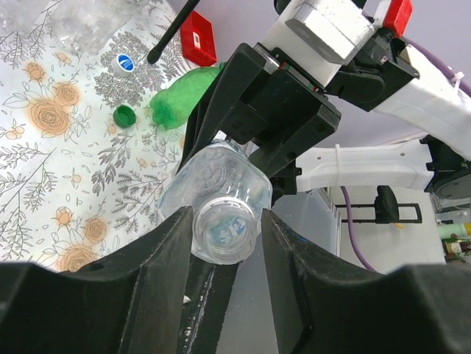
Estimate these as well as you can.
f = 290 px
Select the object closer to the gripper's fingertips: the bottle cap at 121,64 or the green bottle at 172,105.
green bottle
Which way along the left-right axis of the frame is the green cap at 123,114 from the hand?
left
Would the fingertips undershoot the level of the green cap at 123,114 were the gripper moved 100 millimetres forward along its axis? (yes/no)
yes
